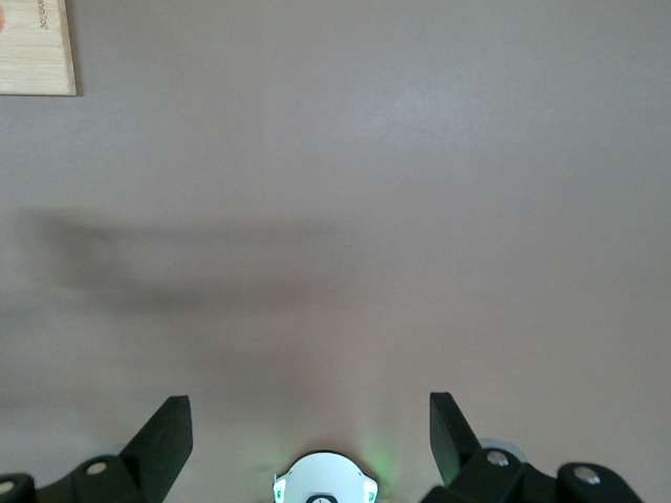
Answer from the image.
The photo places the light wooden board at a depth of 57.8 cm.
